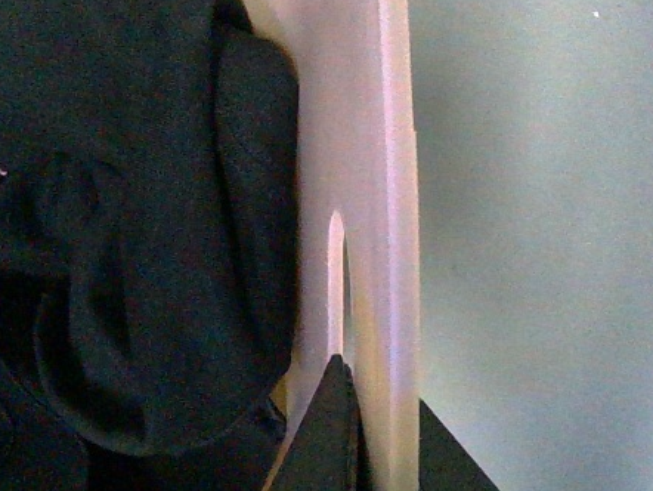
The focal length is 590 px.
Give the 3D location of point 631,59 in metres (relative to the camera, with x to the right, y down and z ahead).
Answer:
(0.151, -0.092, 0.297)

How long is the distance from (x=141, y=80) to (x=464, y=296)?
0.188 m

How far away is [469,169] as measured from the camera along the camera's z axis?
294mm

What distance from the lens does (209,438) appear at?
15.2 centimetres

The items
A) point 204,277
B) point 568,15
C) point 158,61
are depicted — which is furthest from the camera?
point 568,15

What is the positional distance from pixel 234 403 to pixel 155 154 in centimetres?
6.9

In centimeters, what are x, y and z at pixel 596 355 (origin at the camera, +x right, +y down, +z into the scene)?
(13.7, 5.6, 30.6)

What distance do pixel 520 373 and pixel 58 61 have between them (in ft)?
0.830

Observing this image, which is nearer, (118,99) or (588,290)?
(118,99)

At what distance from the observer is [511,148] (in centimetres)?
29.5

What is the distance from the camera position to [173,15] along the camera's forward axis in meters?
0.170

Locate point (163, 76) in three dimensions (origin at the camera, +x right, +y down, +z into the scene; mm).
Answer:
(-46, -48, 164)

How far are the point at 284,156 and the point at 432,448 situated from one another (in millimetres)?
95

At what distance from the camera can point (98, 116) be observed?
0.200 meters

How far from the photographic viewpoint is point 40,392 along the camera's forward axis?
234mm

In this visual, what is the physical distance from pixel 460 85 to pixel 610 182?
0.298 feet

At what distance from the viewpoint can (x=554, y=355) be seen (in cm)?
30.4

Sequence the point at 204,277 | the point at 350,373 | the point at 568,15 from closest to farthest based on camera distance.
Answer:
1. the point at 350,373
2. the point at 204,277
3. the point at 568,15

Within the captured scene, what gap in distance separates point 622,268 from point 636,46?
0.363ft

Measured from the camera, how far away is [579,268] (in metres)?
0.302

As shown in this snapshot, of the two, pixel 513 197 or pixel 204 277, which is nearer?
pixel 204 277

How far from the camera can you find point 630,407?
0.309 m

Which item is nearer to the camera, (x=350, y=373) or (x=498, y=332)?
(x=350, y=373)
